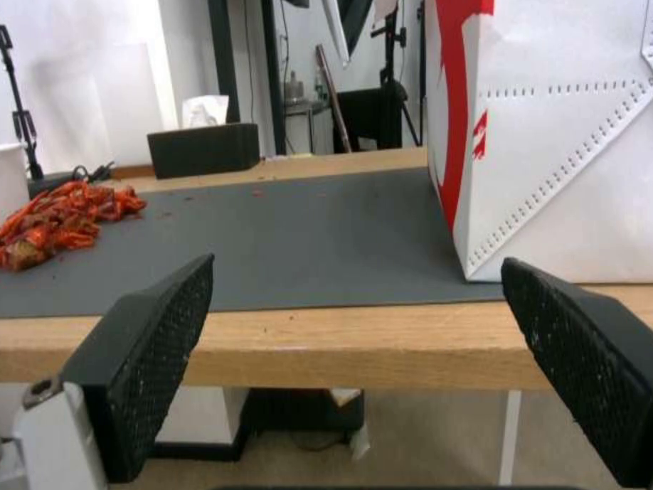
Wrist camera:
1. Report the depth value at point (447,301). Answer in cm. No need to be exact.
23
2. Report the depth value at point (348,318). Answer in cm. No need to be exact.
22
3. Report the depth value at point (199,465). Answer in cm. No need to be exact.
114
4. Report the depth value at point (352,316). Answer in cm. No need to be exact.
23
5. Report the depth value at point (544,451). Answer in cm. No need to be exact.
105
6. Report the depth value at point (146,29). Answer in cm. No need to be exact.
82
